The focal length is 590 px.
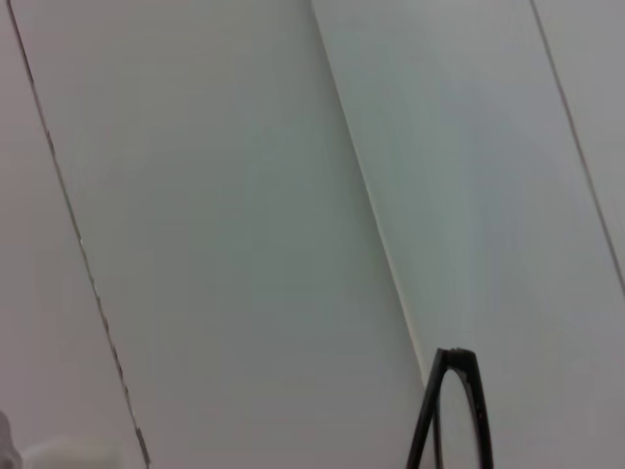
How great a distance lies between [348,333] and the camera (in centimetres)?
58.2

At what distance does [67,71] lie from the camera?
565 mm

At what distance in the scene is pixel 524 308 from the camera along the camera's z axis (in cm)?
54.2

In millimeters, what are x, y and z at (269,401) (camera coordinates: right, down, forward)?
(-49, 162, 582)

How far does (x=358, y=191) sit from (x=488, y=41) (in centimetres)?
17.5

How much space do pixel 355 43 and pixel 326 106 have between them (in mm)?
62

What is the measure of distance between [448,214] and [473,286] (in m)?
0.071

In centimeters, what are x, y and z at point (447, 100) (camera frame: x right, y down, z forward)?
(11.7, -12.4, 53.9)

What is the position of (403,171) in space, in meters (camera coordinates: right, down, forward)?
(0.080, -0.061, 0.560)

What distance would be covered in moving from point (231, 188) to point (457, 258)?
0.225 m

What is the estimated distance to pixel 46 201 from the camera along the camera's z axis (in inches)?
22.50

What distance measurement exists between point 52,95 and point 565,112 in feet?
1.540

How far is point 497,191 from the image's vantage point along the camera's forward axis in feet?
1.764

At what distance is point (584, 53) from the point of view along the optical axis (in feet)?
1.650

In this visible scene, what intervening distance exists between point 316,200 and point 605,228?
0.844ft

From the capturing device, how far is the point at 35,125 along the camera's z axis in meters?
0.569

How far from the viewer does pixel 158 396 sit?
58.1 centimetres

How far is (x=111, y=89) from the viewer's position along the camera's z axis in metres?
0.565
